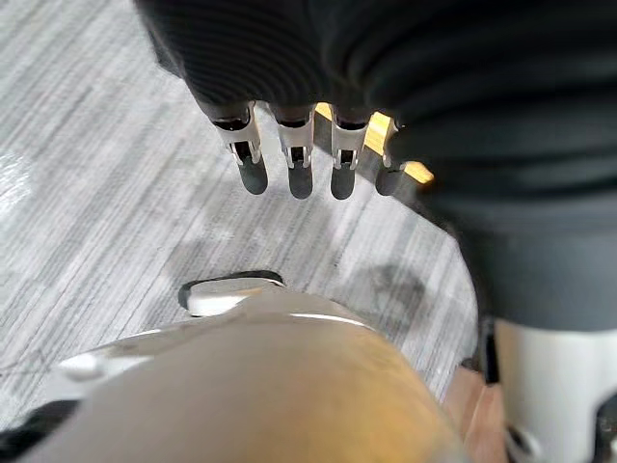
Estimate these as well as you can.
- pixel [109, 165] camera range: 0.521 m.
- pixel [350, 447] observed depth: 0.100 m.
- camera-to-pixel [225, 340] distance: 0.153 m.
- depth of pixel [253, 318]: 0.177 m.
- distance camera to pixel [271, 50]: 0.066 m.
